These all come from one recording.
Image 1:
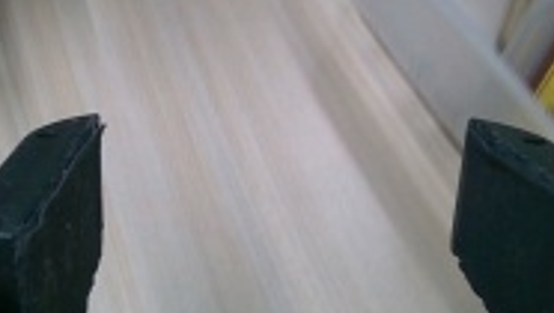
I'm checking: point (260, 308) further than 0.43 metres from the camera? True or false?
false
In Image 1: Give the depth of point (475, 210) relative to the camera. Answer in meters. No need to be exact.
Point (475, 210) is at a depth of 0.10 metres.
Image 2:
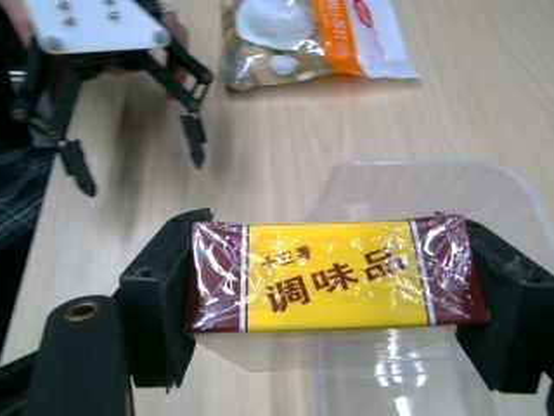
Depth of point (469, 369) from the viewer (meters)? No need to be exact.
Looking through the camera, point (469, 369) is about 0.27 metres away.
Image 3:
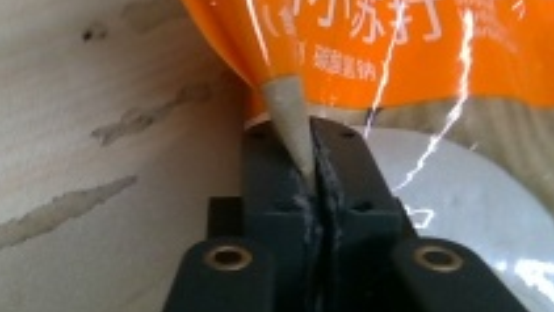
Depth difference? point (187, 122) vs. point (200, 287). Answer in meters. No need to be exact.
From the camera, point (187, 122) is more distant than point (200, 287) by 0.07 metres.
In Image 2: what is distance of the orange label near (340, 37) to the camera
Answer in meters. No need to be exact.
The camera sees the orange label near (340, 37) at a depth of 0.40 metres.
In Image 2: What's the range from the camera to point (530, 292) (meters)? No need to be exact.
The depth of point (530, 292) is 0.07 metres.
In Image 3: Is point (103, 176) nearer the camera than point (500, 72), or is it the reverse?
Between point (103, 176) and point (500, 72), the one more in the foreground is point (103, 176).
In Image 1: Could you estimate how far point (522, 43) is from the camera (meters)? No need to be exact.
The depth of point (522, 43) is 0.17 metres.
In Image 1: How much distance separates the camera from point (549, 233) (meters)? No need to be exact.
The picture puts point (549, 233) at a depth of 0.08 metres.
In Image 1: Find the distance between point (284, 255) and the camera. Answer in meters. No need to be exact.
The depth at point (284, 255) is 0.19 metres.
